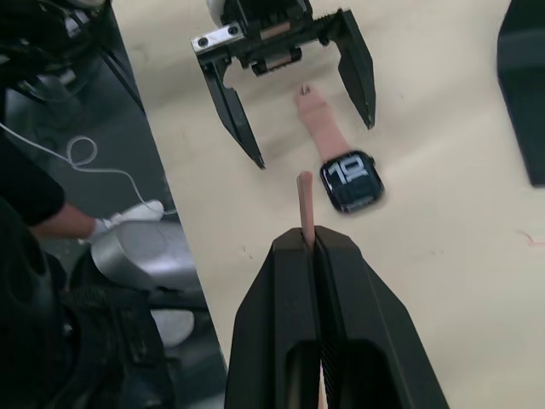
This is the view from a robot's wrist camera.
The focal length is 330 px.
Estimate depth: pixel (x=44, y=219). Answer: 83.0 cm.
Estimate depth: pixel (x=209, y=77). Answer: 20.3 cm.
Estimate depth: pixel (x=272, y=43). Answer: 21.0 cm.
